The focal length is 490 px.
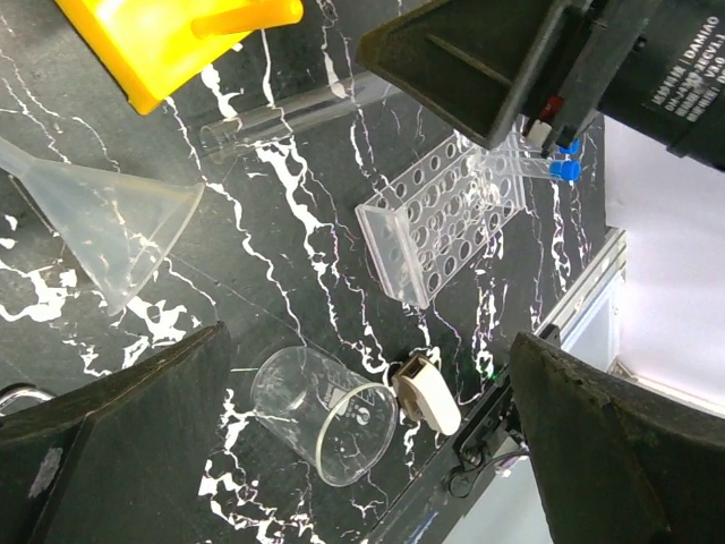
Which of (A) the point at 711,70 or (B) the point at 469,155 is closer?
(A) the point at 711,70

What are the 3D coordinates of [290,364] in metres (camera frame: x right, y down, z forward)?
(-0.041, 0.053, 0.282)

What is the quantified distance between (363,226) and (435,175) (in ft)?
0.241

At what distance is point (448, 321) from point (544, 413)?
0.301 metres

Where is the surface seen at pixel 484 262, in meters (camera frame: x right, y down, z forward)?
(0.109, -0.009, 0.435)

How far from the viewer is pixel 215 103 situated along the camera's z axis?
0.234 meters

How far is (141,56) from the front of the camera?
0.194m

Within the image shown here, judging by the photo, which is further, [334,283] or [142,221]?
[334,283]

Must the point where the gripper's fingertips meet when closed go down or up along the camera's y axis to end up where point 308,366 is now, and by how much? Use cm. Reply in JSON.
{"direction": "down", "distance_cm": 3.4}

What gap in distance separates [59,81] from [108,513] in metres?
0.173

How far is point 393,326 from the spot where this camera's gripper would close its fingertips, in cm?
22.0

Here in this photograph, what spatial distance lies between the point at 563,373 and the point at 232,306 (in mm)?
198

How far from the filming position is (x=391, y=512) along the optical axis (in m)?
0.428

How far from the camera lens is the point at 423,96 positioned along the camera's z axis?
0.202 m

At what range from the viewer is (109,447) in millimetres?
83

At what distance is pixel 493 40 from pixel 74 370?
222 millimetres

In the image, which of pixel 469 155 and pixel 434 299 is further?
pixel 434 299

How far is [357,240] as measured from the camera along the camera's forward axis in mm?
320

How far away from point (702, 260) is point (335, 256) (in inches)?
20.61

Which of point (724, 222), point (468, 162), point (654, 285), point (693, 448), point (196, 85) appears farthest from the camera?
point (654, 285)

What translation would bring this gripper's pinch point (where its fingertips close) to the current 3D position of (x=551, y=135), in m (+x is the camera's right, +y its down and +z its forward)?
(0.069, -0.070, 0.032)

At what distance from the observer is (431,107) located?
0.200m

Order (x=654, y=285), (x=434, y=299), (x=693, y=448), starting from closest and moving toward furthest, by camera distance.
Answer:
(x=693, y=448) → (x=434, y=299) → (x=654, y=285)

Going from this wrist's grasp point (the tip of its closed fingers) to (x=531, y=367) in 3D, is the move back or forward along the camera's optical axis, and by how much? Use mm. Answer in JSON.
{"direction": "back", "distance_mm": 23}

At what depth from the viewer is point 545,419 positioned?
0.379ft

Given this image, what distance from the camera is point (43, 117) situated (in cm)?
18.9

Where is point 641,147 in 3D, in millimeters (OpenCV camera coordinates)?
(322, -143, 552)
